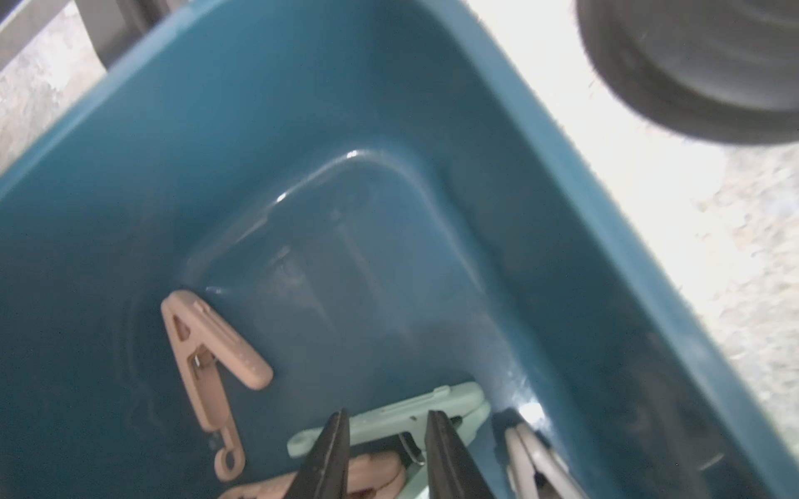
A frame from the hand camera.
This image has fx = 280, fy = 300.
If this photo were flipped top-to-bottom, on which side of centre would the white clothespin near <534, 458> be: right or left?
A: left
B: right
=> B
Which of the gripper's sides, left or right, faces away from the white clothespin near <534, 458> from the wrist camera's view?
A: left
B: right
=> A
